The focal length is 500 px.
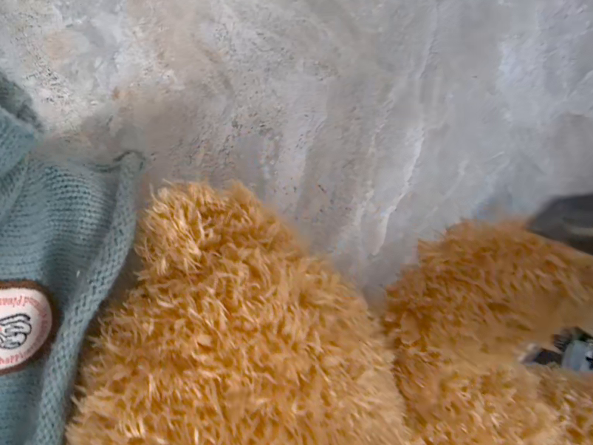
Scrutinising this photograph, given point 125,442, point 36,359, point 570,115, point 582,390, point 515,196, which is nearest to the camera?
point 125,442

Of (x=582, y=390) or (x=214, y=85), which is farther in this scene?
(x=582, y=390)

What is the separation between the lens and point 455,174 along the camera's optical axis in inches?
13.24

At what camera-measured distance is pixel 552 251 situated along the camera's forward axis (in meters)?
0.20

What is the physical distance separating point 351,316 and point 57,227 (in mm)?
103

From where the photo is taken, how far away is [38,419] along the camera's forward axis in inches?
5.71

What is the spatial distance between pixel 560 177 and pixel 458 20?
136 millimetres

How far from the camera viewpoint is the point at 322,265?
18.0 cm

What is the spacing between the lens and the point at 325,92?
10.55 inches

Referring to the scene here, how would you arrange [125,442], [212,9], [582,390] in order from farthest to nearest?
[582,390]
[212,9]
[125,442]

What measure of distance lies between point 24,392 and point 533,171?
33.9 cm

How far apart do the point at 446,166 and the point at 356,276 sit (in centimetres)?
8.7

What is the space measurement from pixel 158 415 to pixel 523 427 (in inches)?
5.99

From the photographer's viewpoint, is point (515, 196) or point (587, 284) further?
point (515, 196)

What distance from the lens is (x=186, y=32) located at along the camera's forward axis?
0.21 metres

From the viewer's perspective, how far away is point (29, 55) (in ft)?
0.56

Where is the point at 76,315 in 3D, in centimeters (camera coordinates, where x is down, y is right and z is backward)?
(2.8, -6.9, -14.6)

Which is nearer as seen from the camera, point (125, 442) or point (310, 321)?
point (125, 442)

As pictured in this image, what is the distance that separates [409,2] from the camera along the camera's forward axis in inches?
11.82

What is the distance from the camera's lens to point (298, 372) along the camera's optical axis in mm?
155

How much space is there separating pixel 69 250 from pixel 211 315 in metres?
0.06

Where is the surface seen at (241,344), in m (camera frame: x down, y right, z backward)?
(0.034, -0.017, -0.149)

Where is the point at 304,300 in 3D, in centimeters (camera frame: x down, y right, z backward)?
(2.3, 0.0, -16.6)
